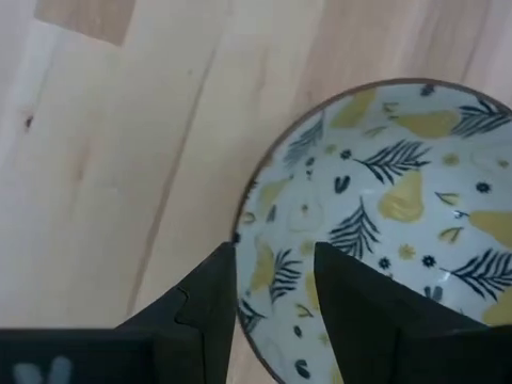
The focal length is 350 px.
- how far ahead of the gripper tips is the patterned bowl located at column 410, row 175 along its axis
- 4.6 centimeters
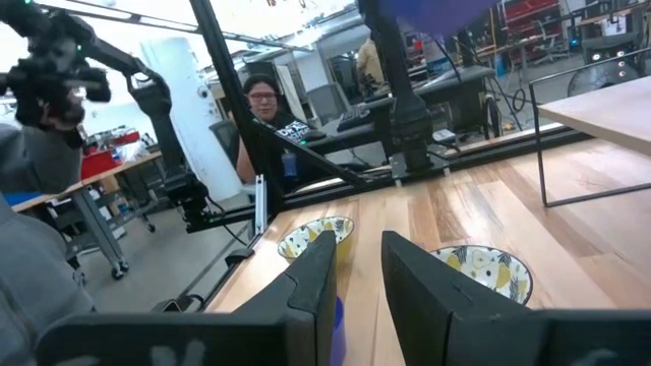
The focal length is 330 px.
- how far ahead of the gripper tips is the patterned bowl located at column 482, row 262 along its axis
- 18.9 centimeters
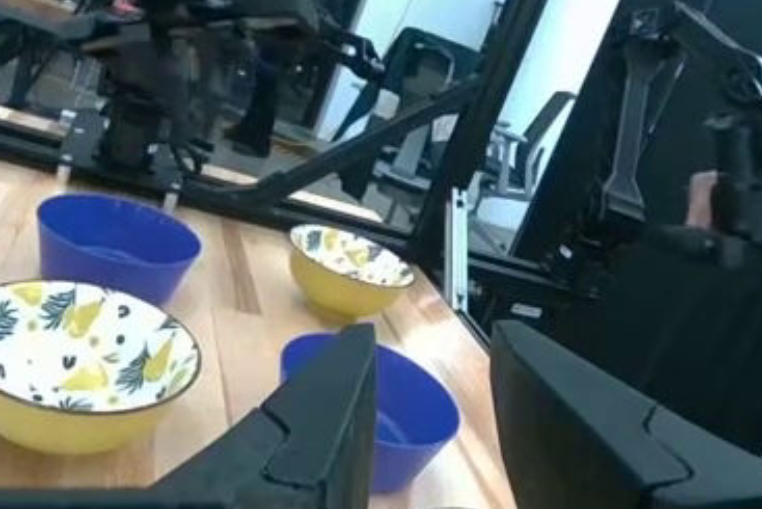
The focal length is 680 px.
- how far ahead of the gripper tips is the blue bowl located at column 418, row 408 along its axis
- 30.8 centimeters
